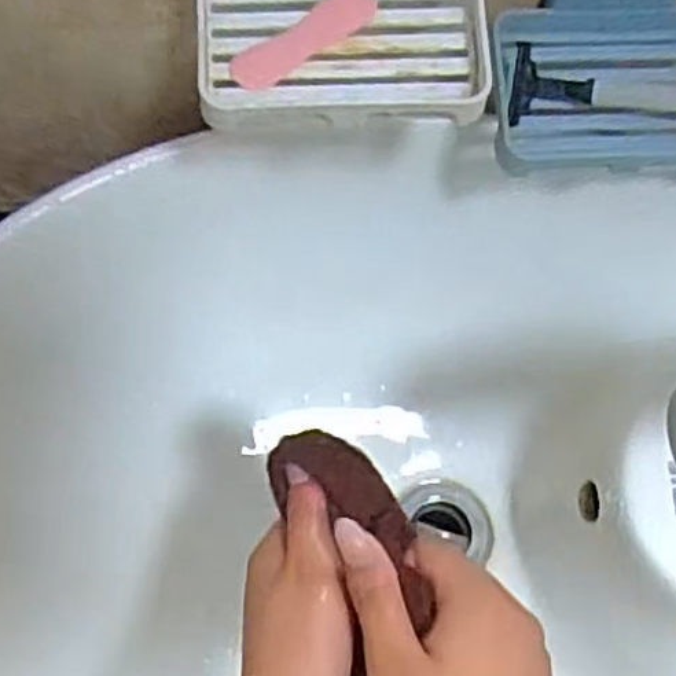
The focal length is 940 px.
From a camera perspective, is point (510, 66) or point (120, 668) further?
point (120, 668)

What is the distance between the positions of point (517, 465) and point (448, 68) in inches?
10.36

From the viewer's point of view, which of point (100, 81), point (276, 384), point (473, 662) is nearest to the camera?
point (473, 662)

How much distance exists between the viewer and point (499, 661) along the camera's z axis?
0.321m

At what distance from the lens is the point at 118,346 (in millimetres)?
540

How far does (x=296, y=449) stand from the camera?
38.2 centimetres

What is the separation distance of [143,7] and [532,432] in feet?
1.085

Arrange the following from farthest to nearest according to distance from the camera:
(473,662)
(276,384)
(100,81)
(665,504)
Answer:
(276,384), (100,81), (665,504), (473,662)

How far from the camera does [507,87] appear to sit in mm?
466

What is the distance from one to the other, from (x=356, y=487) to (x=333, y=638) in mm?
62

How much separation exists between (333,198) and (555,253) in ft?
0.450

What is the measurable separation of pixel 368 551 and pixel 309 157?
26.9 cm

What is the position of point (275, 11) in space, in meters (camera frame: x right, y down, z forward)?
(-0.029, -0.147, 0.436)

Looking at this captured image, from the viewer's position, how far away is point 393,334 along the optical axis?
596mm

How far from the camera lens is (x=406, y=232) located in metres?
0.570

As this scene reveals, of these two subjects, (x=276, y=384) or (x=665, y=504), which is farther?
(x=276, y=384)

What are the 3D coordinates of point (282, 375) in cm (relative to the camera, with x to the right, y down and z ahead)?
(-3.5, 2.4, 59.1)

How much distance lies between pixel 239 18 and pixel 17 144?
0.215 m

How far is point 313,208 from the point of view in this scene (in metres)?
0.554

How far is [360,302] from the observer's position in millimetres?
587

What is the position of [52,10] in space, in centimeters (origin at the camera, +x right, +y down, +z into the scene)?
(-14.2, -16.2, 47.4)

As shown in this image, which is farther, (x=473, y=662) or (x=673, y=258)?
(x=673, y=258)

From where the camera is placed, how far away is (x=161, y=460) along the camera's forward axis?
1.830ft
